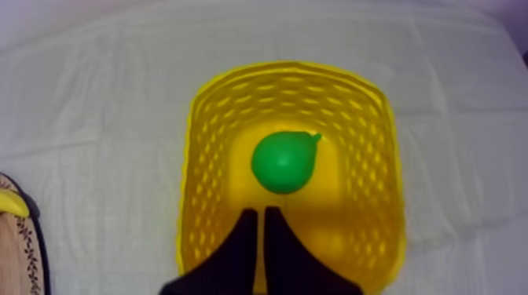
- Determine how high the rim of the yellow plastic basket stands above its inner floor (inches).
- About 4 inches
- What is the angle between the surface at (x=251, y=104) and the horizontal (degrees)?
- About 85°
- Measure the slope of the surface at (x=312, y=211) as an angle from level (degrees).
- About 1°
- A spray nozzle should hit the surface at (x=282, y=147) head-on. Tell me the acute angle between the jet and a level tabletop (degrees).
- About 80°
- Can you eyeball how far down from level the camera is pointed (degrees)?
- About 69°
